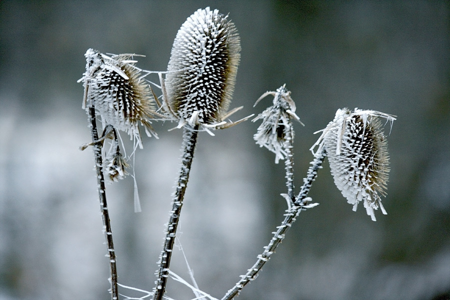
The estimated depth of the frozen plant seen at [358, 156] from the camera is 29.7 centimeters.
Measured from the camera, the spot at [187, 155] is 32.2 centimeters away.
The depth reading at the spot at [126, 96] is 30.7 centimeters.
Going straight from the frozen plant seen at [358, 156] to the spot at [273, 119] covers 6.8 centimeters.
